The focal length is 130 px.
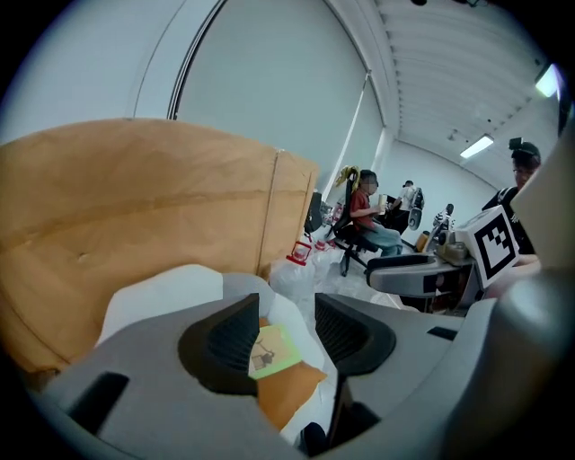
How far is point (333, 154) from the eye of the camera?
4.309 feet

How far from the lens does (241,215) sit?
0.56 m

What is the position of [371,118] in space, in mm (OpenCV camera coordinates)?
(1352, -1733, 1591)

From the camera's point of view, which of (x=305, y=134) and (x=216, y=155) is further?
(x=305, y=134)

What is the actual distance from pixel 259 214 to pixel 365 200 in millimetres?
1261

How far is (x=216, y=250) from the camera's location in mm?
534

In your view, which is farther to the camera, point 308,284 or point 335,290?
point 335,290

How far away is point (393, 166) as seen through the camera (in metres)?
2.82

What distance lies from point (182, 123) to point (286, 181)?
1.630 ft

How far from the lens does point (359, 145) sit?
1.70m

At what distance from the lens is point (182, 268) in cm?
39.5

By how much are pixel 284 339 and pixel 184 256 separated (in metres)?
0.47

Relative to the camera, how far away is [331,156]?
1317 mm

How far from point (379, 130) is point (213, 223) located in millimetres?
3318

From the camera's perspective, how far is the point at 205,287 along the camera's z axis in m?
0.42

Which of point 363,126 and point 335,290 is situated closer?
point 335,290

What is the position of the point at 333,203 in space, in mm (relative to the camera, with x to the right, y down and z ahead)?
(647, -323, 1773)

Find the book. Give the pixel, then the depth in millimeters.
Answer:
(273,350), 353 millimeters
